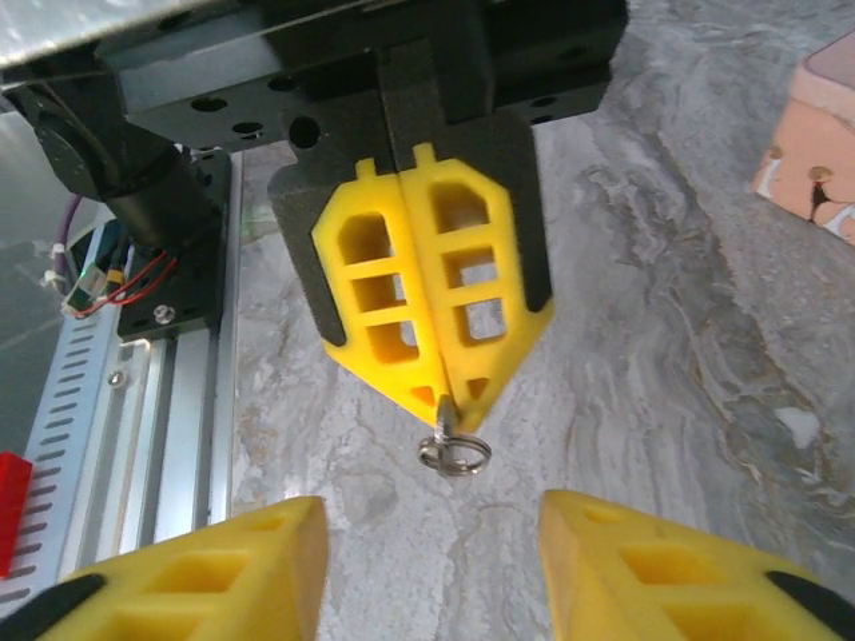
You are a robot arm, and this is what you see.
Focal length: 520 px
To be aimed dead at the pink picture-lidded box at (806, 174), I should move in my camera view up.
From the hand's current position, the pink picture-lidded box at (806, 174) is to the right.
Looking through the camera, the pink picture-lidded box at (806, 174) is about twelve inches away.
